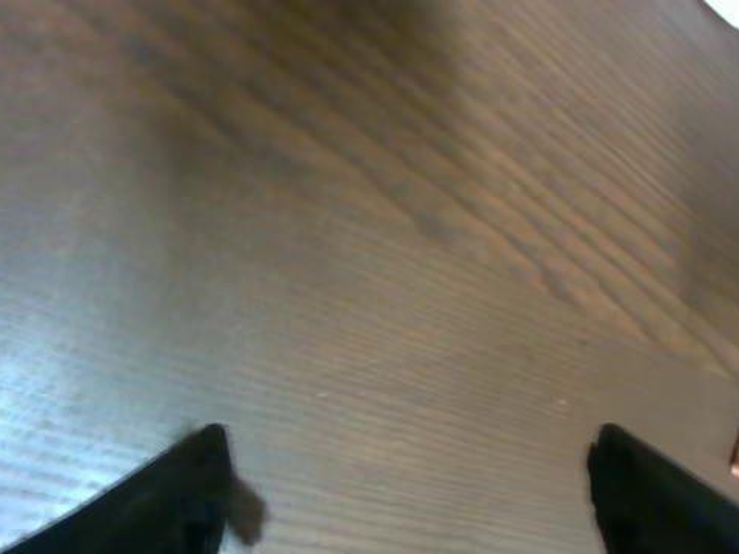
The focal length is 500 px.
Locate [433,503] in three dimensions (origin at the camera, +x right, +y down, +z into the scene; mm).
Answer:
(33, 117, 256)

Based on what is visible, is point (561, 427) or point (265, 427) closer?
point (265, 427)

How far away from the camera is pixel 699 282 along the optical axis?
320mm

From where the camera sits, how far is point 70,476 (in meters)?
0.189

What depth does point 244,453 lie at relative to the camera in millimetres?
214

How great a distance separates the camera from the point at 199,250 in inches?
7.74

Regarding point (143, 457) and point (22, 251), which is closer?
point (22, 251)

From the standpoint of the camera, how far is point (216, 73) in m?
0.191

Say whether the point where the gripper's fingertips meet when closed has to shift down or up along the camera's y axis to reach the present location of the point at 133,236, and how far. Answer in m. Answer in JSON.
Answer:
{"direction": "up", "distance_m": 0.049}

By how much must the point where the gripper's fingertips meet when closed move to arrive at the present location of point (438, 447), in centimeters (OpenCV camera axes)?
(2.9, 5.3, 15.8)

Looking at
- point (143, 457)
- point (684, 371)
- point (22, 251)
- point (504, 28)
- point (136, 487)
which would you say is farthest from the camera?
point (684, 371)

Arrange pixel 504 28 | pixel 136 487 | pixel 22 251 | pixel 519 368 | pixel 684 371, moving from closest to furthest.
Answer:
pixel 136 487 → pixel 22 251 → pixel 504 28 → pixel 519 368 → pixel 684 371

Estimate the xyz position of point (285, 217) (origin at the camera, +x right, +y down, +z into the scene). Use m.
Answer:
(-0.034, -0.024, 0.208)

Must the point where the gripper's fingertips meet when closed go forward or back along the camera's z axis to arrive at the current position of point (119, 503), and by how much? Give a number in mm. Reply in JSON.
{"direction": "back", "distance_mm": 27}

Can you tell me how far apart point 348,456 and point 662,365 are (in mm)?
220

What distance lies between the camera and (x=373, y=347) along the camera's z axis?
231 mm

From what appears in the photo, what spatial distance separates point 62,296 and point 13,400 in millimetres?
39

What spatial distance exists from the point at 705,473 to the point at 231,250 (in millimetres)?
374

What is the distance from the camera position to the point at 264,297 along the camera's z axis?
0.209 meters

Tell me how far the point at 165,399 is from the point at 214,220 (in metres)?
0.072

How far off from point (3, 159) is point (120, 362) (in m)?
0.078

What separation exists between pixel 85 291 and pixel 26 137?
54mm

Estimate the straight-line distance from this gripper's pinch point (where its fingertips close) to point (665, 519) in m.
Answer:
0.047

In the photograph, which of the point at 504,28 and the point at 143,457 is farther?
the point at 504,28

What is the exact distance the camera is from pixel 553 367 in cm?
27.6

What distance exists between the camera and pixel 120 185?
0.603 ft

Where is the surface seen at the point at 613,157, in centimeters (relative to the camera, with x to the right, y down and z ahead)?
(13.9, -6.8, 27.4)
